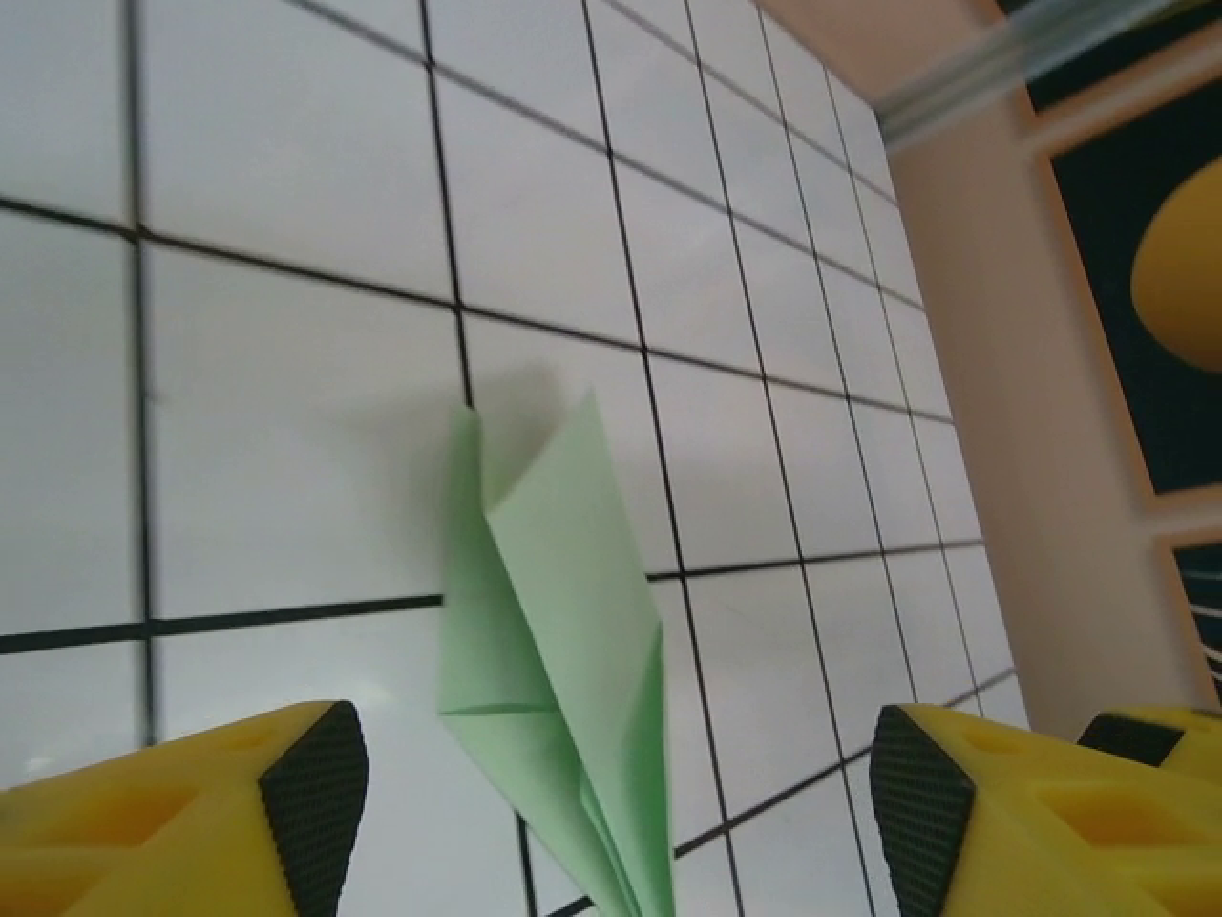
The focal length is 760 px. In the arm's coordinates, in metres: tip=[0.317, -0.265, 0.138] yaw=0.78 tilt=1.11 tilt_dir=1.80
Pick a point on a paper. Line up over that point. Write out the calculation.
Paper: at (548, 746)
Going straight down, the gripper lands at: (214, 758)
Offset right in the image ≈ 0.102 m
Offset up in the image ≈ 0.007 m
Image right, in the arm's axes = (cos(yaw), sin(yaw)) = (cos(0.78), sin(0.78)) = (0.711, 0.703)
Image up, in the arm's axes = (-sin(yaw), cos(yaw)) = (-0.703, 0.711)
Move = offset right × image right + offset up × image up = 0.102 × (0.711, 0.703) + 0.007 × (-0.703, 0.711) = (0.068, 0.077) m
Goal = tip + move = (0.317, -0.265) + (0.068, 0.077) = (0.385, -0.188) m
Distance to move = √(0.068² + 0.077²) = 0.103 m
Lined up already (within 0.02 m)? 0.103 ≥ 0.02, so no
